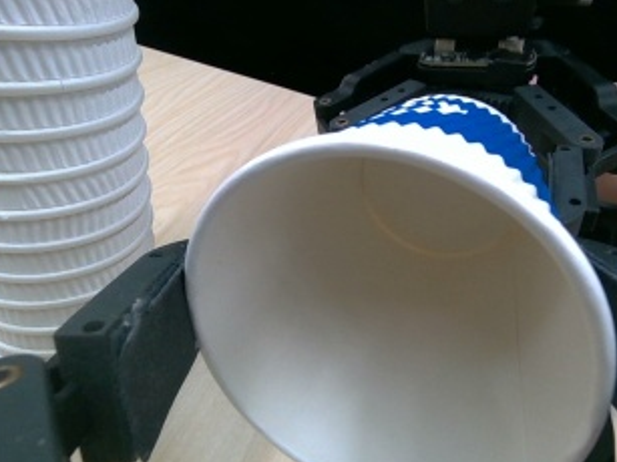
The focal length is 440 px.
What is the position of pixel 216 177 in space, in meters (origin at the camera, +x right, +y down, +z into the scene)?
(-0.076, -0.044, 0.367)

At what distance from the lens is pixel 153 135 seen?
40.8 cm

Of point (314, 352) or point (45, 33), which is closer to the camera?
point (314, 352)

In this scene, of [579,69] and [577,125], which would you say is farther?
[579,69]

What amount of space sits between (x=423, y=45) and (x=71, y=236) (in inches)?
6.73

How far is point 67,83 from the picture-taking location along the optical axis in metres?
0.138

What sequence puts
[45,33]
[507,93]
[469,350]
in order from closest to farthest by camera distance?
1. [469,350]
2. [45,33]
3. [507,93]

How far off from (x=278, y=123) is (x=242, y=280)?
402mm

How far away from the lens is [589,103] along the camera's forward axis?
0.154 metres

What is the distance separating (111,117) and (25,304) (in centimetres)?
8.4

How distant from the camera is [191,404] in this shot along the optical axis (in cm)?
20.6

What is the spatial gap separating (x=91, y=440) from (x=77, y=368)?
0.043 ft

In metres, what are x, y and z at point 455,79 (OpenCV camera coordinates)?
(0.063, -0.065, 0.183)

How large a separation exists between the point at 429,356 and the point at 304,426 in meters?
0.032

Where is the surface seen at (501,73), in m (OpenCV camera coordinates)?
(0.080, -0.065, 0.175)

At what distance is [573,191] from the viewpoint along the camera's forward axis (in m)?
0.120

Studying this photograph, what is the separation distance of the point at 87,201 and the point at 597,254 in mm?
160

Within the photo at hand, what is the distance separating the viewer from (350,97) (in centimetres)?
18.3

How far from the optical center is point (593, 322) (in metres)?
0.058

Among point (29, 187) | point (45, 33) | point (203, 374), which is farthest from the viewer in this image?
point (203, 374)

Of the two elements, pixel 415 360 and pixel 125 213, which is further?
pixel 125 213

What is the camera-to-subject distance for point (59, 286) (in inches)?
7.01

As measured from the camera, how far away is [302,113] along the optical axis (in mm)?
508
